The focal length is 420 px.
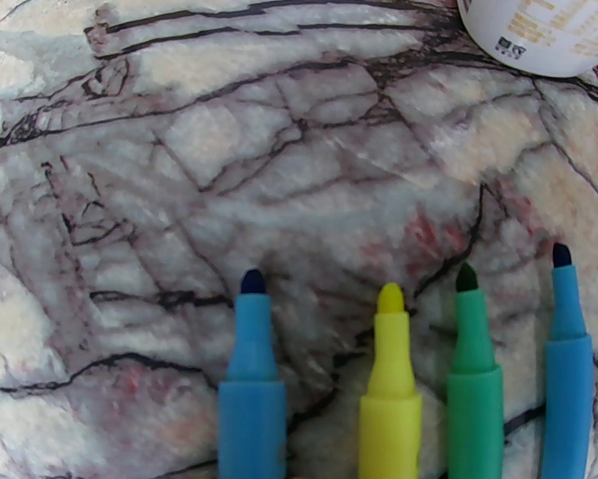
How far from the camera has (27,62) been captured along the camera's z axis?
0.115 m

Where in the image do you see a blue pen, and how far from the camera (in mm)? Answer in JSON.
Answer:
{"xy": [252, 369], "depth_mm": 85}

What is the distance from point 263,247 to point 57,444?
81mm

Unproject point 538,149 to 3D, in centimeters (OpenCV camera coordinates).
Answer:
(7.6, -2.9, 11.2)

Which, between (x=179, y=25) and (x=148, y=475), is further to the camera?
(x=179, y=25)

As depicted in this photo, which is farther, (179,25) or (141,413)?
(179,25)

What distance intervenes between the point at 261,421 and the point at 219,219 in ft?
0.168

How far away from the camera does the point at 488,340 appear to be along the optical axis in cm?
9.1

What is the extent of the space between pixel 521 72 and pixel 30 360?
17.8 cm

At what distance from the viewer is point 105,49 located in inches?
4.54

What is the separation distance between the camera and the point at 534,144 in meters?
0.113

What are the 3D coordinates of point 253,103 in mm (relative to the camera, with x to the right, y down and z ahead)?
(-12, -38, 112)

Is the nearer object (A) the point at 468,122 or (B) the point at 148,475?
(B) the point at 148,475

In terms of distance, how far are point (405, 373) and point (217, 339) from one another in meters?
0.046

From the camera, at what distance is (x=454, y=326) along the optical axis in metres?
0.102

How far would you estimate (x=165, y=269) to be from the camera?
0.103 m

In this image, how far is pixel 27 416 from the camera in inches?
3.67

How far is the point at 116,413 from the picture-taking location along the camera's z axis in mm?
95
